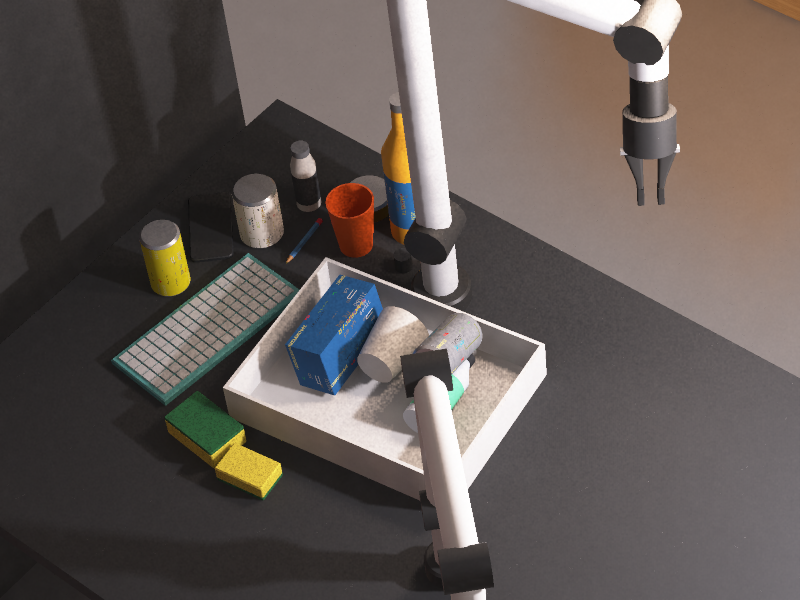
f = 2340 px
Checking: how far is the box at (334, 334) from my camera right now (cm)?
360 cm
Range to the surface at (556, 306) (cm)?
374 cm
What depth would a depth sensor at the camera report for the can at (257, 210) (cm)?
380 cm
